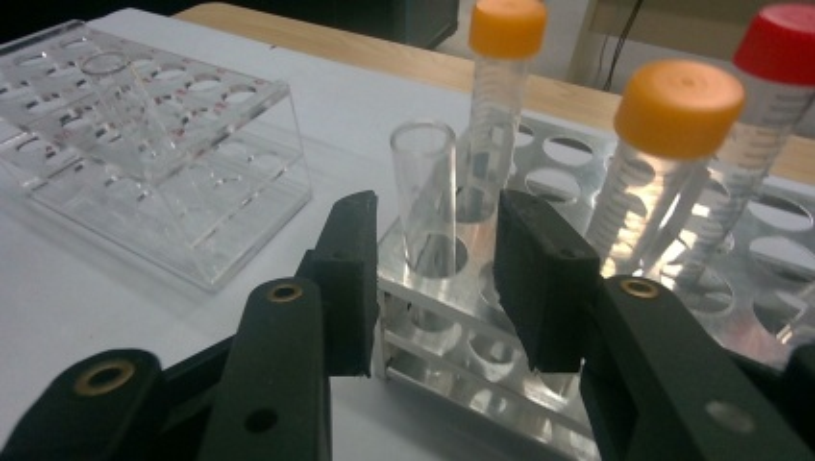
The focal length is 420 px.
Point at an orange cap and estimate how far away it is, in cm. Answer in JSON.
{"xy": [683, 97], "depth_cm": 7.8}
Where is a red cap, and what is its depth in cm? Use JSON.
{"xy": [773, 56], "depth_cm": 9.0}
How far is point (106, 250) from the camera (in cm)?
22.0
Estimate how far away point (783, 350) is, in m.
0.102
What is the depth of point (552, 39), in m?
2.111
